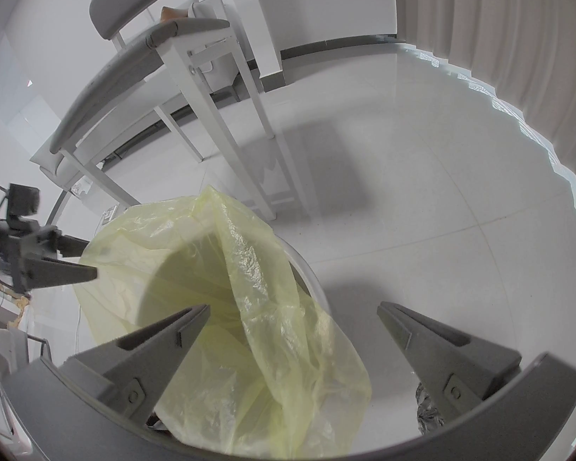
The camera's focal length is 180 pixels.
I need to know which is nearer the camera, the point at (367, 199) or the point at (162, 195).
the point at (367, 199)
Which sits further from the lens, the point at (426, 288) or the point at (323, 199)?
the point at (323, 199)
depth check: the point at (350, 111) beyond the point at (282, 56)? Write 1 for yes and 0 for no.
0
